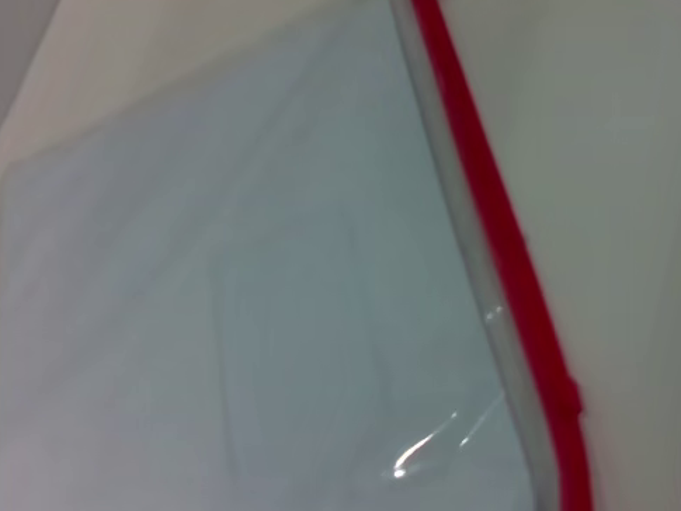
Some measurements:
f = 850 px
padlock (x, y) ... not in view
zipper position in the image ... (494, 225)
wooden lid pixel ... not in view
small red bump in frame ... yes
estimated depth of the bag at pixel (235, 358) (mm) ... 309
